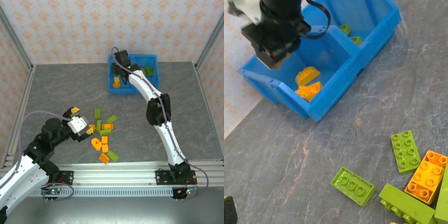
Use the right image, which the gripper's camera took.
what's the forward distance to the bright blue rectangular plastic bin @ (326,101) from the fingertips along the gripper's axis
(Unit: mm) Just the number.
333
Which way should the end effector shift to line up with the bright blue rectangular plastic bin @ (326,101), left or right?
left
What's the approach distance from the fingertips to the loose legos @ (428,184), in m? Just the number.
0.141
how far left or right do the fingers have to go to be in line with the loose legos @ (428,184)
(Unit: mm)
right: 95
